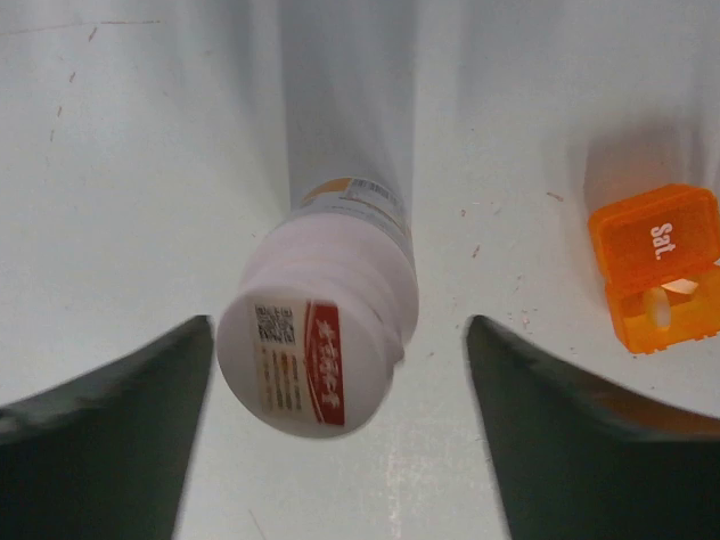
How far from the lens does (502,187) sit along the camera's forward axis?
0.644 feet

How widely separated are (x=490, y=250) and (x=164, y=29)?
0.155 m

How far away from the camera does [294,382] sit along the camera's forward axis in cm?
10.5

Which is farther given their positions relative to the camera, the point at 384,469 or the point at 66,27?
the point at 384,469

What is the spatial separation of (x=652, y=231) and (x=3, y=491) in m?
0.193

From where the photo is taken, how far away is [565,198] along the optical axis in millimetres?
196

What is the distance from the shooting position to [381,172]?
19.7 centimetres

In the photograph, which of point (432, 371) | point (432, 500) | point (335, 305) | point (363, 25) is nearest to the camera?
point (335, 305)

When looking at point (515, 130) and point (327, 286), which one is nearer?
point (327, 286)

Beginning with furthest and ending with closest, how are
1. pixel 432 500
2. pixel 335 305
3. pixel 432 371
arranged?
pixel 432 500 > pixel 432 371 > pixel 335 305

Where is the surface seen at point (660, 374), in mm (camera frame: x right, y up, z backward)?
(131, -46, -218)

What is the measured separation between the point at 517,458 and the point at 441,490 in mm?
149

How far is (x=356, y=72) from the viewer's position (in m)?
0.186

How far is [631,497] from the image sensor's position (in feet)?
0.226

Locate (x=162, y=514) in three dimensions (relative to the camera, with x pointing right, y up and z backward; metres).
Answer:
(-0.045, -0.055, -0.108)

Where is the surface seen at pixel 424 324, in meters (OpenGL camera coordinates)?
(0.028, -0.024, -0.217)

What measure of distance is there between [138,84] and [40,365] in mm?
147

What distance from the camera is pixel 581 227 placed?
7.86 inches

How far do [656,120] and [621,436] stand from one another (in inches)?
6.19

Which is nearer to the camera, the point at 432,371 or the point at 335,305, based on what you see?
the point at 335,305

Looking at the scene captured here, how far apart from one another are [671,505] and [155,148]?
0.201 m

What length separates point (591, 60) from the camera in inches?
7.09

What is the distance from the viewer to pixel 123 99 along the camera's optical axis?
0.194 metres
